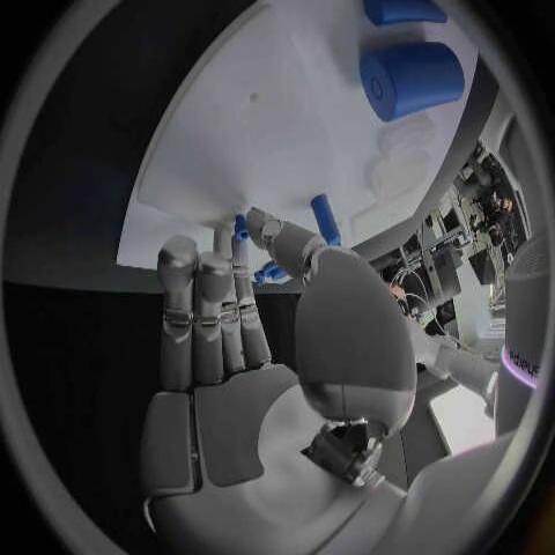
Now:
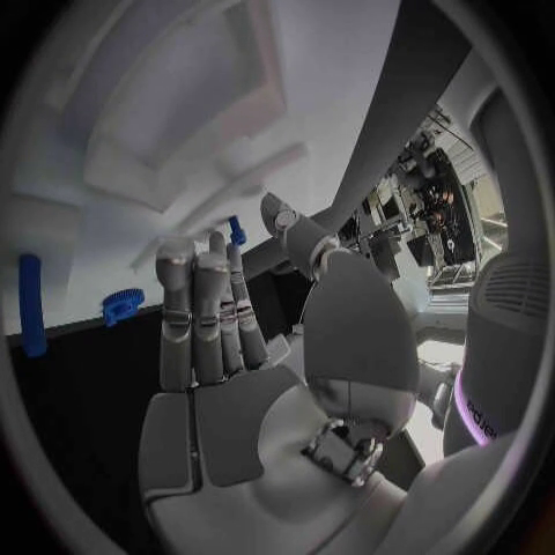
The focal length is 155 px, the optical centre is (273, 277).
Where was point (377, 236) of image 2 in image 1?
[439, 249]
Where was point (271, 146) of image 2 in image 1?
[403, 187]
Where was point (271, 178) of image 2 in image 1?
[398, 200]
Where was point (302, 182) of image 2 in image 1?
[406, 202]
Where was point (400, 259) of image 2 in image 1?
[462, 274]
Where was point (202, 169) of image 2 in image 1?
[382, 193]
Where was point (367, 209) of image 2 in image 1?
[429, 222]
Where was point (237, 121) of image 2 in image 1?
[400, 179]
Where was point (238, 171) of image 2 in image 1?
[390, 196]
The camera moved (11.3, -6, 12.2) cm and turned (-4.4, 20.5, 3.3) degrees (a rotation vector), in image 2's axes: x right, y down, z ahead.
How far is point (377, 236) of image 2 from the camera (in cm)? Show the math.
Match in image 1: (439, 249)
Lens distortion: too large to triangulate
Depth ≈ 116.8 cm
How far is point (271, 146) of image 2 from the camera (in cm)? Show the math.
Match in image 1: (403, 187)
Lens distortion: too large to triangulate
Depth ≈ 8.2 cm
